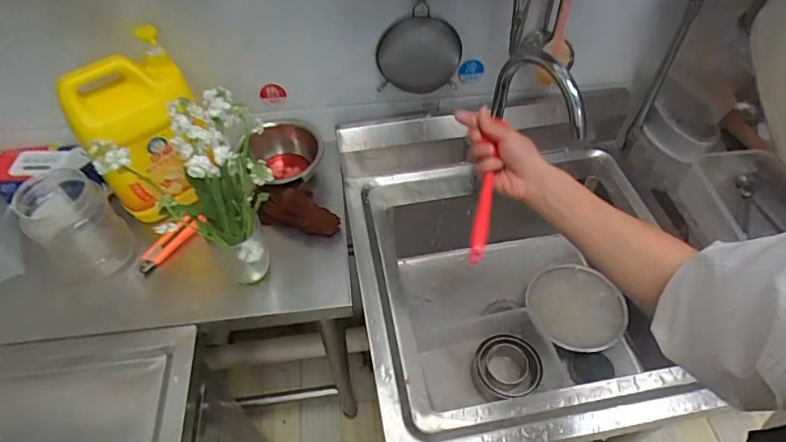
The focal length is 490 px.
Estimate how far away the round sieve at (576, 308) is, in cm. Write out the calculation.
Edge pixels: (525, 308), (628, 308)
Actual size ≈ 19.8 cm
Apparent size = 628 - 525 = 103 px
Distance from the camera = focal length · actual size / apparent size = 490 · 19.8 / 103 = 94.2 cm
